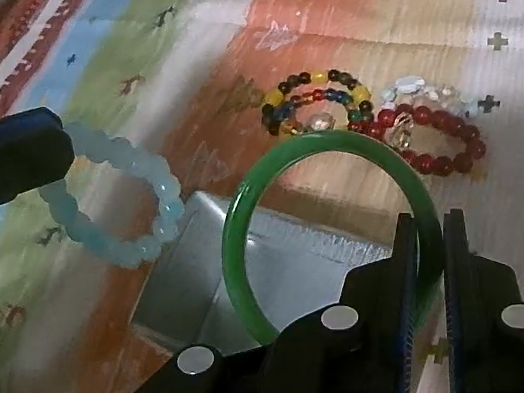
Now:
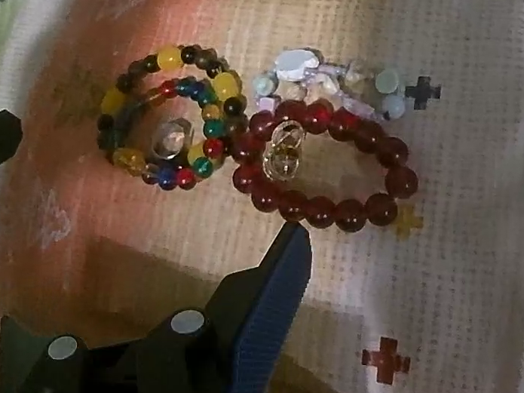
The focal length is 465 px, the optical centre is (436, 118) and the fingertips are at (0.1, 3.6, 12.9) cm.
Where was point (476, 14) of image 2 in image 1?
[522, 61]
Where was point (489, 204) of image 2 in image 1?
out of view
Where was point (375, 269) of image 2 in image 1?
[456, 198]
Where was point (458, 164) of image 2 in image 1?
[510, 142]
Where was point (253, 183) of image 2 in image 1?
[380, 148]
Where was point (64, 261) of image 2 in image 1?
[220, 193]
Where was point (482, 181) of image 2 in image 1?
out of view
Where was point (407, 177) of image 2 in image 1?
[479, 146]
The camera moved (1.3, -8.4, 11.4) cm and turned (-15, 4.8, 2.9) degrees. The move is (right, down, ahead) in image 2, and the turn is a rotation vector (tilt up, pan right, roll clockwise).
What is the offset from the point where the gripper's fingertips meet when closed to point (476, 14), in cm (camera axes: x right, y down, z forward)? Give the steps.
Same point in image 1: (522, 61)
Lens distortion: small
Corrected for the turn = (522, 61) rotated by (15, -4.8, -2.9) degrees = (480, -72)
Disparity in y = -72 - 14 = -86 px
Pixels from centre = -72 - 118 = -190 px
Depth = (focal length × move down - pixels from centre × move ahead) / disparity = (465 × (-8.4) - (-190) × 11.4) / (-86) = (-3906 - (-2166)) / (-86) = -1740 / (-86) = 20.2 cm
Right of the camera = (x - centre x) × depth / focal length = (476 - 436) × 20.2 / 465 = 1.7 cm
Down from the camera = (y - centre y) × depth / focal length = (14 - 118) × 20.2 / 465 = -4.5 cm
Offset = (right, down, depth) - fingertips = (1.7, -4.5, 20.2) - (0.1, 3.6, 12.9) = (1.6, -8.1, 7.3) cm
Would closing now pinch that exact spot? no
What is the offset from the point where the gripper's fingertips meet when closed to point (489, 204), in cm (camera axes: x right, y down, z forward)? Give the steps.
Same point in image 1: out of view, so can't triangulate
Depth by eye ≈ 18.2 cm
Right of the camera = (x - centre x) × depth / focal length = (489 - 436) × 18.2 / 465 = 2.1 cm
Down from the camera = (y - centre y) × depth / focal length = (204 - 118) × 18.2 / 465 = 3.4 cm
Offset = (right, down, depth) - fingertips = (2.1, 3.4, 18.2) - (0.1, 3.6, 12.9) = (2.0, -0.2, 5.3) cm
Would closing now pinch that exact spot? no
